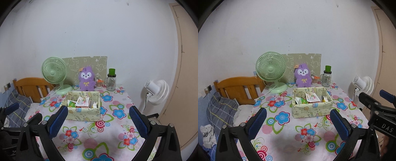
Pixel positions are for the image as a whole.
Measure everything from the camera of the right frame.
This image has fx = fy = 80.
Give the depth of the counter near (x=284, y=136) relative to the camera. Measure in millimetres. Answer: The camera depth at the counter near (x=284, y=136) is 282 millimetres.
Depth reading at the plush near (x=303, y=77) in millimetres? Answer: The range from the camera to the plush near (x=303, y=77) is 632 millimetres.
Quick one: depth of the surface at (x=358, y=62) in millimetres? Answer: The surface at (x=358, y=62) sits 701 millimetres from the camera.
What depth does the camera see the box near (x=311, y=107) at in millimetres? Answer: Relative to the camera, the box near (x=311, y=107) sits at a depth of 331 millimetres.
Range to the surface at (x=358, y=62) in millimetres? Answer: In this image, the depth of the surface at (x=358, y=62) is roughly 701 millimetres.
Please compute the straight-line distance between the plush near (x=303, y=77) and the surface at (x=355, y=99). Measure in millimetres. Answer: distance from the plush near (x=303, y=77) to the surface at (x=355, y=99) is roughly 1030 millimetres
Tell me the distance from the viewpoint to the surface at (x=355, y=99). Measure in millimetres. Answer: The camera sees the surface at (x=355, y=99) at a depth of 995 millimetres.
